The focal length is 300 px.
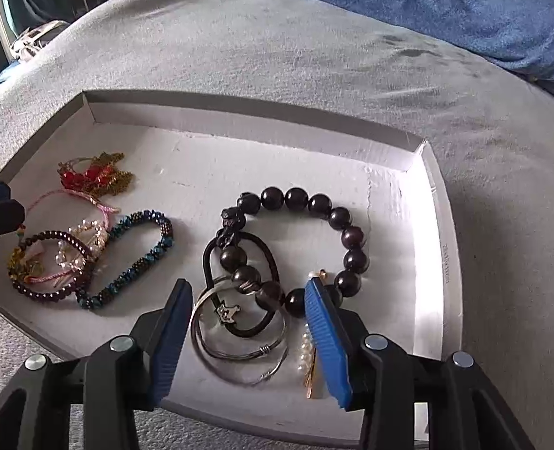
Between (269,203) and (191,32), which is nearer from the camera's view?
(269,203)

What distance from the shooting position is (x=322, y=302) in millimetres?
105

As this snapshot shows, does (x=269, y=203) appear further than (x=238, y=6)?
No

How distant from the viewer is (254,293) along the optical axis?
0.486 ft

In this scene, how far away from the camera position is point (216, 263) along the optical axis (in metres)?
0.16

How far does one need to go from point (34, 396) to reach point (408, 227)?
20.4 centimetres

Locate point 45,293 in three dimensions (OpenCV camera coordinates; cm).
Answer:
(-13.2, 4.2, 13.2)

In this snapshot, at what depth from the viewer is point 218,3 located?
488mm

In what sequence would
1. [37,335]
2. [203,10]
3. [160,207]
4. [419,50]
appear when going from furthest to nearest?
[203,10], [419,50], [160,207], [37,335]

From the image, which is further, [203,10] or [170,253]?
[203,10]

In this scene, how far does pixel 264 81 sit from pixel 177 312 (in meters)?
0.27

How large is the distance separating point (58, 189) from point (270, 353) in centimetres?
19.1

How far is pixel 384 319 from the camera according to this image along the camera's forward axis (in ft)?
0.49

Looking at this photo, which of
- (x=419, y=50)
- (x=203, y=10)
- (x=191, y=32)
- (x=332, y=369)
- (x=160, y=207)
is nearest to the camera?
(x=332, y=369)

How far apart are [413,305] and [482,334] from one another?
5.9 cm

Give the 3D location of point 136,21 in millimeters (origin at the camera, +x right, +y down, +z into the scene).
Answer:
(-245, -371, 406)

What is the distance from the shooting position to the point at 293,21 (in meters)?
0.43

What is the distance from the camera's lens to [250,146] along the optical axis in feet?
0.72

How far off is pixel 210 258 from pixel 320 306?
81 millimetres

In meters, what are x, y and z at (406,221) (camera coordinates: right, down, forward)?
(0.087, -0.002, 0.188)

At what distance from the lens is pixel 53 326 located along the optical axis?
0.416ft

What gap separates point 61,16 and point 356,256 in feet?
6.88

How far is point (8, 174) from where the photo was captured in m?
0.15
